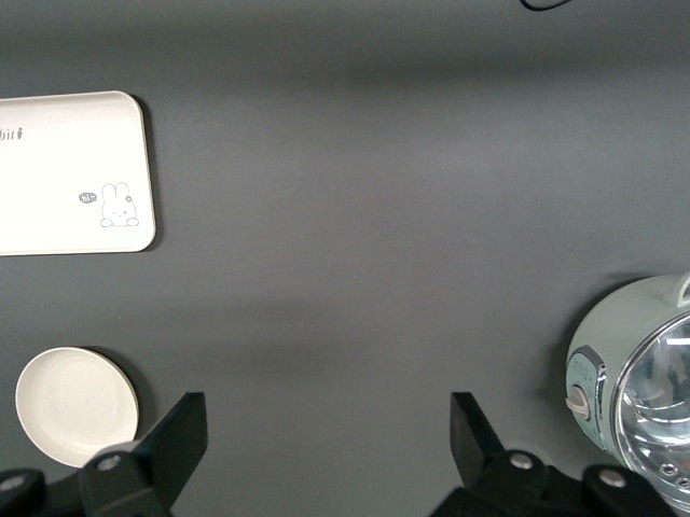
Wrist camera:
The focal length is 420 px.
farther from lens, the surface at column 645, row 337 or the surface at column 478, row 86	the surface at column 478, row 86
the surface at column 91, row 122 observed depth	58 centimetres
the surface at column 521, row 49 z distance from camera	51 centimetres
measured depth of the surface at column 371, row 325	59 centimetres
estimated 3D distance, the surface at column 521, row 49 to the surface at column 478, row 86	7 centimetres
